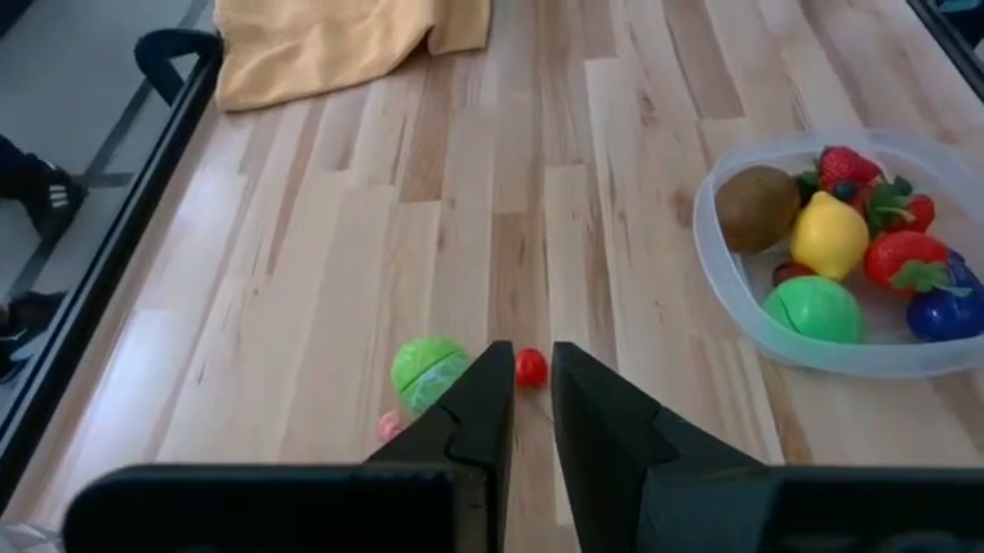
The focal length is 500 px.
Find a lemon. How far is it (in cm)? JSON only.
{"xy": [832, 232], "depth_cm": 30.3}
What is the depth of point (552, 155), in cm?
42.1
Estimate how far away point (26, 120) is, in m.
2.009
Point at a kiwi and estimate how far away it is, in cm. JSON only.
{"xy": [757, 208], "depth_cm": 31.7}
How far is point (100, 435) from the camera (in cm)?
33.6
